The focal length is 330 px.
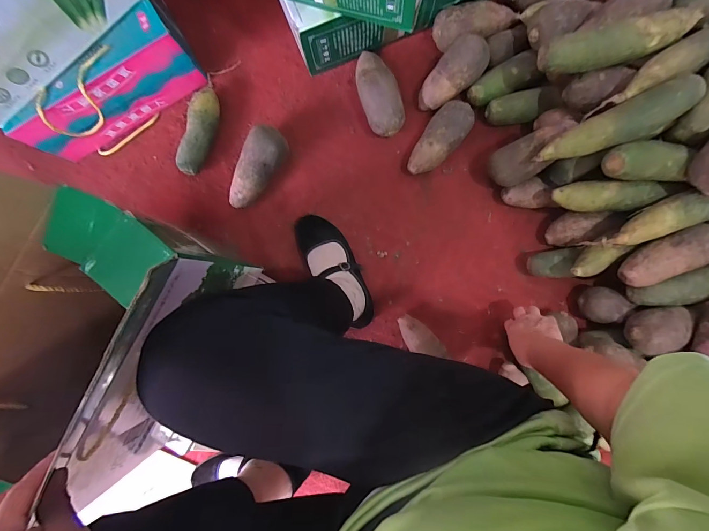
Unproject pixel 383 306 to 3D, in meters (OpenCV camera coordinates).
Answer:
(0.061, 0.086, 0.680)

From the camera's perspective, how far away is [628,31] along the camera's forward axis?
0.482 m

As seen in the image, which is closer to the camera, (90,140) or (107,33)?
(107,33)

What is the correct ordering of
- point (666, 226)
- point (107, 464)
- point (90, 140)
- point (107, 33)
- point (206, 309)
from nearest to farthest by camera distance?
point (206, 309)
point (107, 464)
point (666, 226)
point (107, 33)
point (90, 140)

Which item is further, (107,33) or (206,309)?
(107,33)

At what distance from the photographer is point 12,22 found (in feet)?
1.678

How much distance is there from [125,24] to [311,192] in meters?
0.416

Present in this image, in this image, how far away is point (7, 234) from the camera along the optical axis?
1.070 ft

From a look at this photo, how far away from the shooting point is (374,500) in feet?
0.985

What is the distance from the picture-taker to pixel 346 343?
0.338 metres

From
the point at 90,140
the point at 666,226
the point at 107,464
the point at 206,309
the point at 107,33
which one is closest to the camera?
the point at 206,309

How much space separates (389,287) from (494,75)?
0.452m

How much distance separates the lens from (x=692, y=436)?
18.8 cm

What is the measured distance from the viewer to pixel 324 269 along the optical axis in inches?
24.54

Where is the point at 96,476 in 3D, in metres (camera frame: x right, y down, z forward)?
(-0.307, 0.251, 0.400)

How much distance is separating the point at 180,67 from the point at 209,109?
0.270ft

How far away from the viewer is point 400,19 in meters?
0.545

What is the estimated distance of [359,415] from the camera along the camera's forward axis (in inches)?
12.92

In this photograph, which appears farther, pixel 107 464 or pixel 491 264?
pixel 491 264

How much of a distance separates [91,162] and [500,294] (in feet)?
2.975

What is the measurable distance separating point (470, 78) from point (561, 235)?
339 mm

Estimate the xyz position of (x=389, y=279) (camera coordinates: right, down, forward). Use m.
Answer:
(0.073, 0.029, 0.681)

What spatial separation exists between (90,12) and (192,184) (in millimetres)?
296
